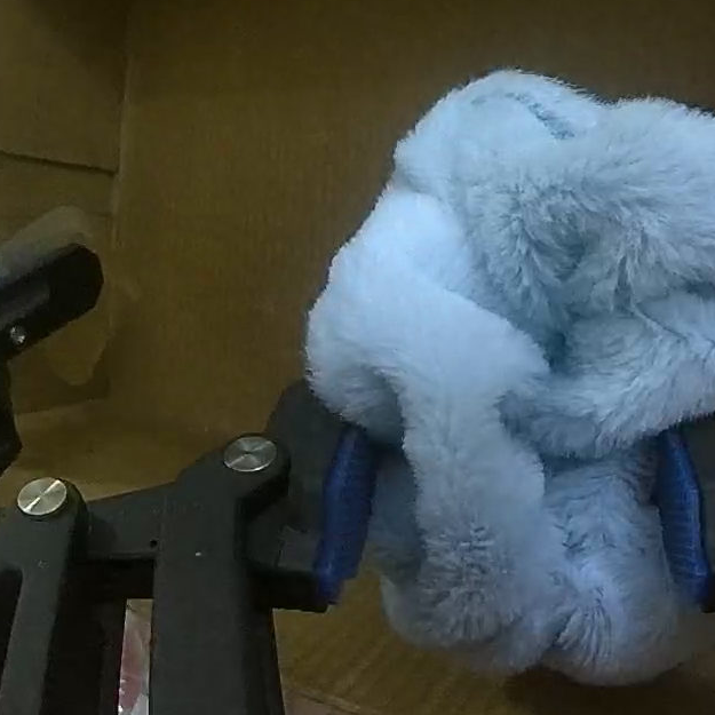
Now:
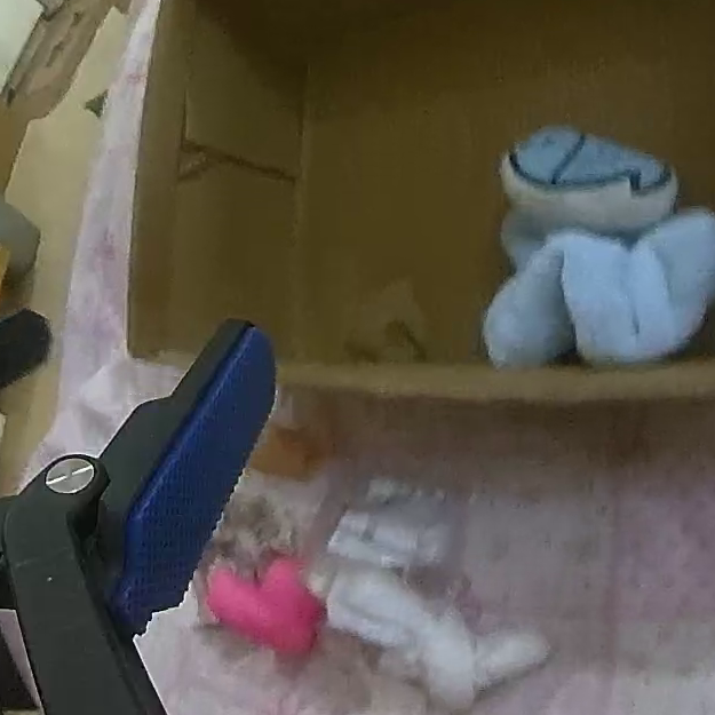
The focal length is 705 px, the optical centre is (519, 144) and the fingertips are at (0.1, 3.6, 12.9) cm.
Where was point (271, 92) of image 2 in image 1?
[80, 61]
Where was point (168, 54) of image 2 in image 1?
out of view
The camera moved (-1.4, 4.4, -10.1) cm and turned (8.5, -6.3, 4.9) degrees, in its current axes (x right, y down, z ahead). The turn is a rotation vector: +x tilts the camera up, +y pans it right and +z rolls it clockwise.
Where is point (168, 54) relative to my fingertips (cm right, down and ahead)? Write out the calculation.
In image 1: out of view, so can't triangulate
Estimated depth ≈ 29.4 cm
Right of the camera ≈ -16.2 cm
Down from the camera ≈ -4.1 cm
Offset = (right, down, depth) - fingertips = (-16.2, -4.1, 29.4) - (0.1, 3.6, 12.9) = (-16.3, -7.7, 16.5) cm
If I closed now, would that point be between the fingertips? no
